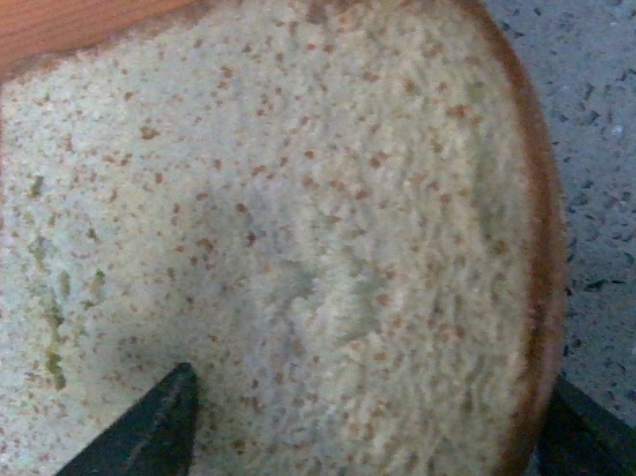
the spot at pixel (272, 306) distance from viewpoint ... 9.2cm
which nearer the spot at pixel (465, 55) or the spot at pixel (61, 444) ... The spot at pixel (465, 55)
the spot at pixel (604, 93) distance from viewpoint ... 10.4cm
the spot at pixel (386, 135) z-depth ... 8.4cm
